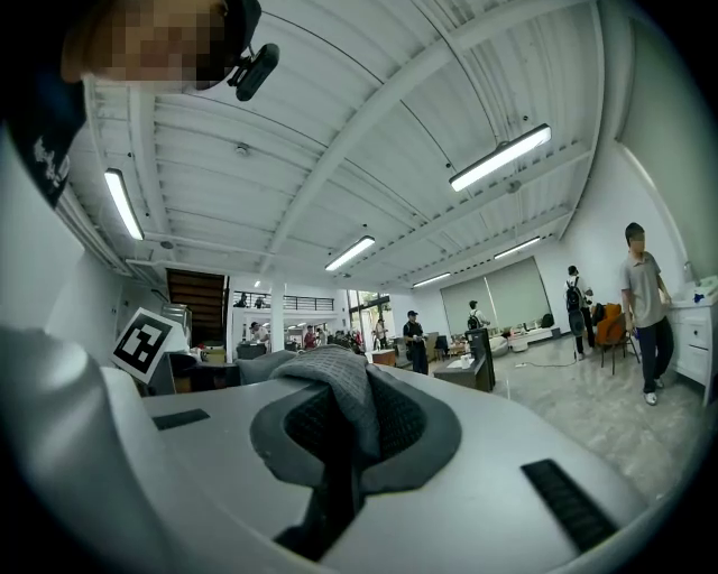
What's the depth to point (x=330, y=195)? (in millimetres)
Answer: 1925 mm
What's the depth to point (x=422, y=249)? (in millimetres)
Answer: 3596 mm
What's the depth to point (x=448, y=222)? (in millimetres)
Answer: 2363 mm
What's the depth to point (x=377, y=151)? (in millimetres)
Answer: 1431 mm
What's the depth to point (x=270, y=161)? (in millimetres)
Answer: 1355 mm
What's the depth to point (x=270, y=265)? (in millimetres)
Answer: 3447 mm
